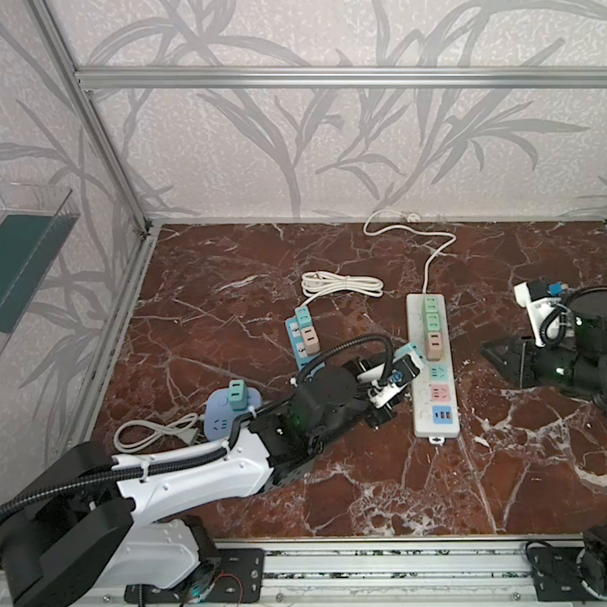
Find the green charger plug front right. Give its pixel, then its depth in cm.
(430, 309), 99.8 cm
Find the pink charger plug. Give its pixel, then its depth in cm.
(310, 336), 95.7 cm
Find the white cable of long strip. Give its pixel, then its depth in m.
(454, 238), 1.185 m
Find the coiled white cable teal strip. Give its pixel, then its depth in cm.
(313, 283), 109.2 cm
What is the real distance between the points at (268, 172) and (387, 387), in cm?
70.3
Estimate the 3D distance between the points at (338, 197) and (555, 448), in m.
0.73
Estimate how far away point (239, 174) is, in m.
1.19
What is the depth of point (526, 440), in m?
0.90
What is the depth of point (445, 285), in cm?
113.0
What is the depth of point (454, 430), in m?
0.88
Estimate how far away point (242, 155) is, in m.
1.14
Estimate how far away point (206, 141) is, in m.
1.11
